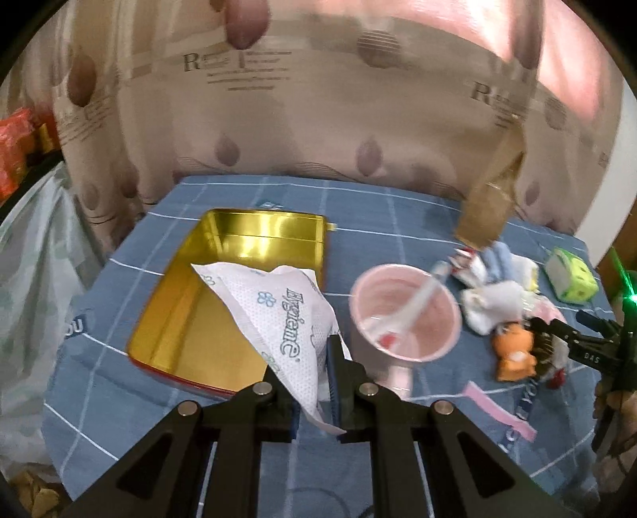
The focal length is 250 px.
1. please estimate depth for pixel 116,193
Measure in cm. Just the number.
47.7
2. Work out how far the open gold tin @ 192,325 is from pixel 231,190. Measure in cm. Just the number.
30.2
3. Which is more close to camera, the open gold tin @ 192,325 or pixel 287,187?
open gold tin @ 192,325
4. Between pixel 231,190 and pixel 424,235, which is nearer the lens?
pixel 424,235
